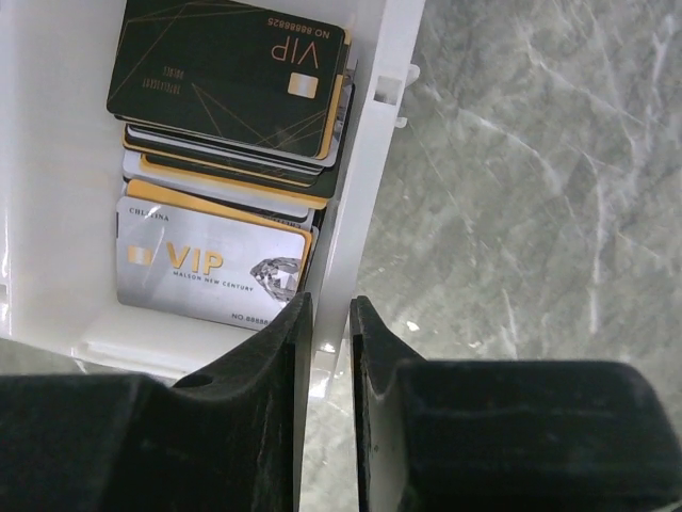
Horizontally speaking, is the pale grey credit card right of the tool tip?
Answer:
Nope.
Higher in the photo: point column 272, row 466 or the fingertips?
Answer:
The fingertips are higher in the photo.
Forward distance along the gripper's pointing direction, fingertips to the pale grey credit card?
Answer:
Around 3.7 cm to go.
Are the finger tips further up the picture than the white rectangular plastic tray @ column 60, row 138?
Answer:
Nope.
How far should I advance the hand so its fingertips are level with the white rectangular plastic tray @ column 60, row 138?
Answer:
Approx. 5.1 cm.
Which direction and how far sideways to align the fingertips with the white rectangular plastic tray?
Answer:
10.7 cm left, approximately.
